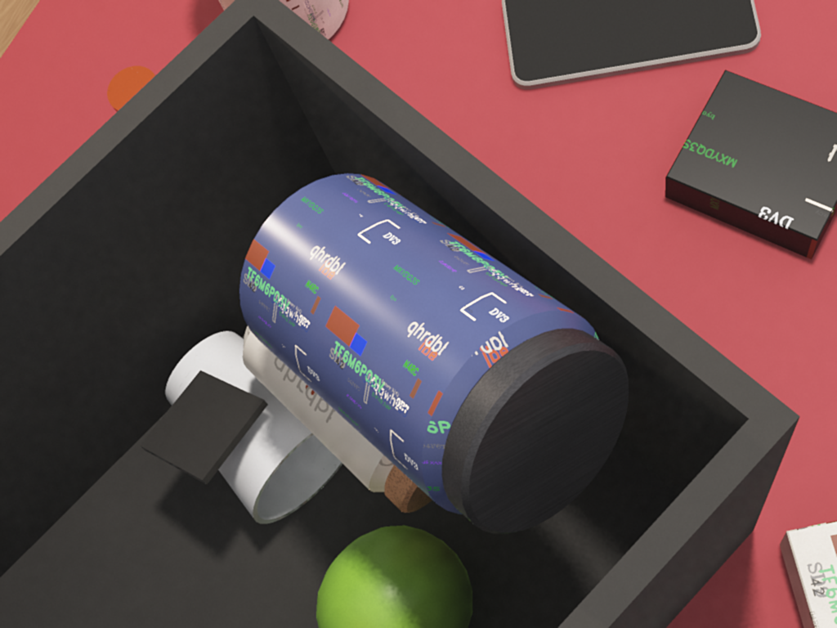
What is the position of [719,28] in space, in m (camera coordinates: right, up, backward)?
(0.180, 0.171, -0.748)

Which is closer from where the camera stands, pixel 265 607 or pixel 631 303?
pixel 631 303

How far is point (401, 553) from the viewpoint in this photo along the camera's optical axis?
603 millimetres

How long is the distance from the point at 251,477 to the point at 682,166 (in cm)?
29.3

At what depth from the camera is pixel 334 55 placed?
536 mm

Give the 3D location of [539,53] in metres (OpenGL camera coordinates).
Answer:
(0.074, 0.159, -0.764)

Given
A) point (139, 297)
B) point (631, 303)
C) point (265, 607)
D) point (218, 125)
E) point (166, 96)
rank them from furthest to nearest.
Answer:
1. point (265, 607)
2. point (139, 297)
3. point (218, 125)
4. point (166, 96)
5. point (631, 303)

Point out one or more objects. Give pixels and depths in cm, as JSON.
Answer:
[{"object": "jar", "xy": [435, 352], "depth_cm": 44.2}]

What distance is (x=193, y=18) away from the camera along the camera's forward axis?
82.8cm

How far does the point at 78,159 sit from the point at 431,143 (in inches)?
6.08

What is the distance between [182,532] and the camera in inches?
27.64

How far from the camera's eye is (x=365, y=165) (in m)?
0.62

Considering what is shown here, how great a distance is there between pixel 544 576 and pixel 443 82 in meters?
0.31

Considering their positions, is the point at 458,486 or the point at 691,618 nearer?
the point at 458,486

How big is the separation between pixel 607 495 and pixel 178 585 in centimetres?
24.1

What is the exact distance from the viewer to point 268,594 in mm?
681

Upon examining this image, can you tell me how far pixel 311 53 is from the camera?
539 mm

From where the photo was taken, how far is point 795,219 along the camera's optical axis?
678 millimetres
